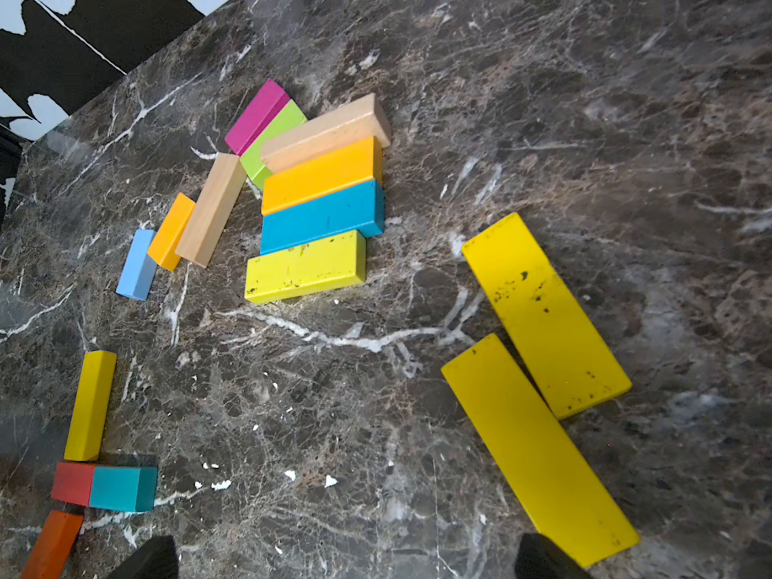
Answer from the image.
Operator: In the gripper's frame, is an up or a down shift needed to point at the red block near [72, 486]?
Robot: down
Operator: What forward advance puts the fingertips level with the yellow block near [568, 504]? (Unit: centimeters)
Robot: 4.2
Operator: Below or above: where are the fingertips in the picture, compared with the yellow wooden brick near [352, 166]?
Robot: below
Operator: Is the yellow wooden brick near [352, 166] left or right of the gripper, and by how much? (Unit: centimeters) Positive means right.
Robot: 0.5
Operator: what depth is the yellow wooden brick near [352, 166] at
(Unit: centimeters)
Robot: 24.1
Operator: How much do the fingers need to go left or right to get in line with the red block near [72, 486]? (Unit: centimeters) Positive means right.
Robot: -22.7
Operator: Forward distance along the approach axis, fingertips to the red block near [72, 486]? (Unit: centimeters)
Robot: 16.4
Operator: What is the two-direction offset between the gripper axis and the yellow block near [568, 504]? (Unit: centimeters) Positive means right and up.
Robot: 8.9, -3.1
